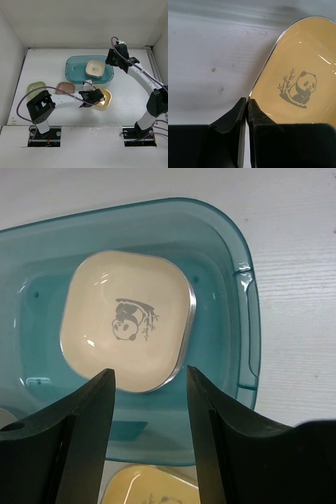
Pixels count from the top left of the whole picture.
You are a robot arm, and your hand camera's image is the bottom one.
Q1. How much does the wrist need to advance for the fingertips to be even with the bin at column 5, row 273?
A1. Close to 226 mm.

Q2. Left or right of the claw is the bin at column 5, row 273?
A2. Left, as far as I can tell.

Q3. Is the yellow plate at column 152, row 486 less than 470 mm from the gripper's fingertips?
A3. yes

